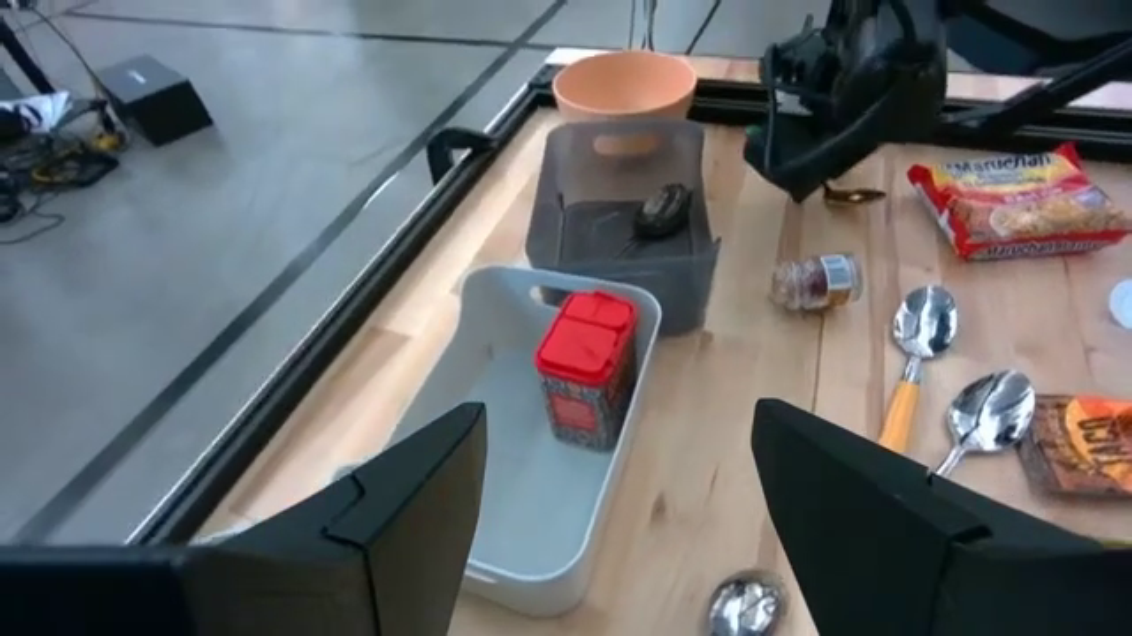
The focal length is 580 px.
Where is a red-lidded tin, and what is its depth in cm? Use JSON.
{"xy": [588, 350], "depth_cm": 33.2}
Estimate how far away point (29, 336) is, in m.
1.90
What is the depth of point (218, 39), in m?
3.65
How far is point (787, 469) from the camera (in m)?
0.09
